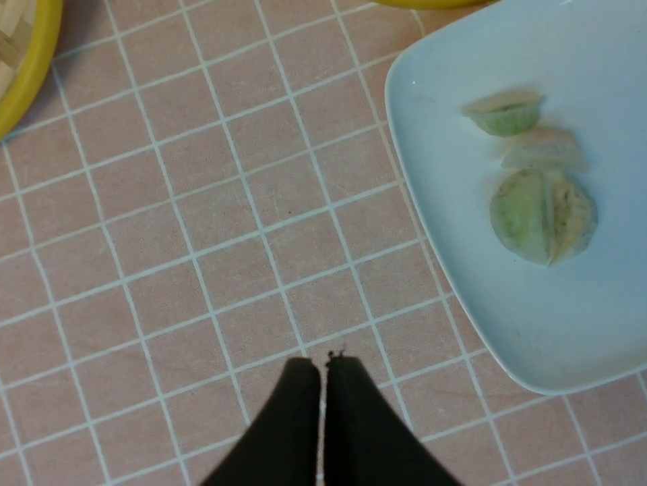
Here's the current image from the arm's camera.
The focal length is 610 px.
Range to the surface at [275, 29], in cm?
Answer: 40.6 centimetres
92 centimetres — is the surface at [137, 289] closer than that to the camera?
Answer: yes
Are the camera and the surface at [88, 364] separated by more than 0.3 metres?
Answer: yes
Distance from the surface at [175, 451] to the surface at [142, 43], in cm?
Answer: 26.7 centimetres
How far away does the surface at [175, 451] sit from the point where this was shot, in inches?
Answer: 15.0 inches
